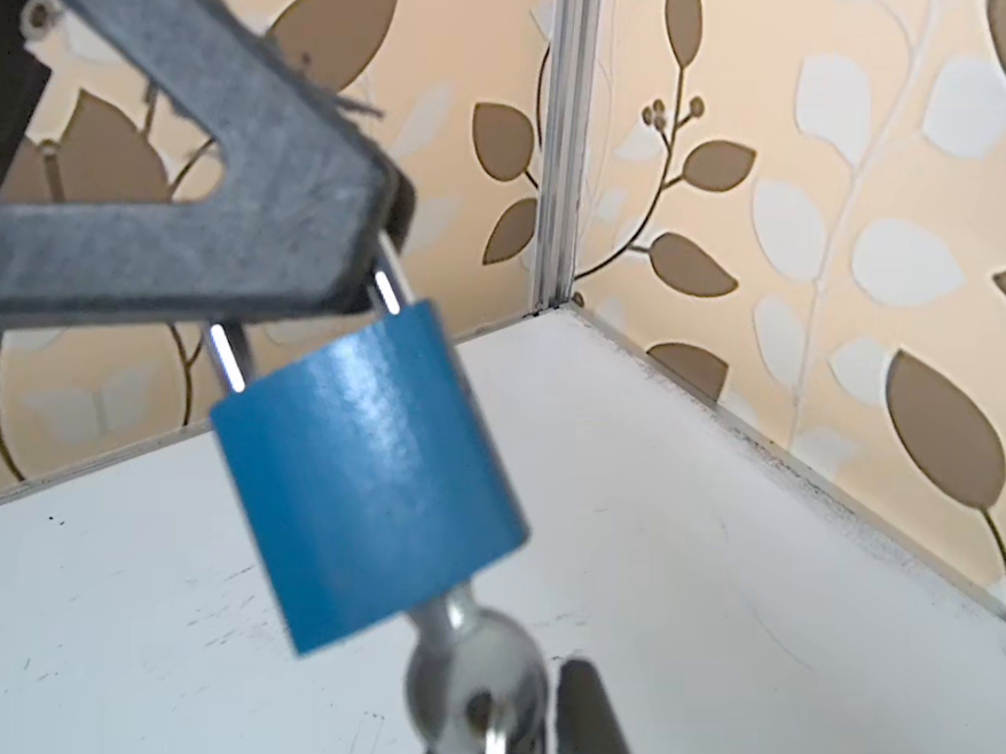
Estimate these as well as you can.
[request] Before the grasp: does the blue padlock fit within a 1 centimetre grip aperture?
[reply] no
